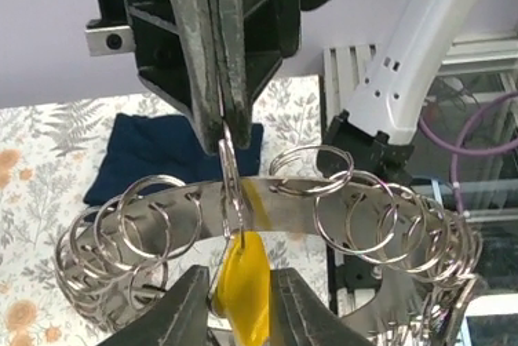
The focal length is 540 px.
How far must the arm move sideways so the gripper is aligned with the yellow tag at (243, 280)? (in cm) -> 0.2 cm to the right
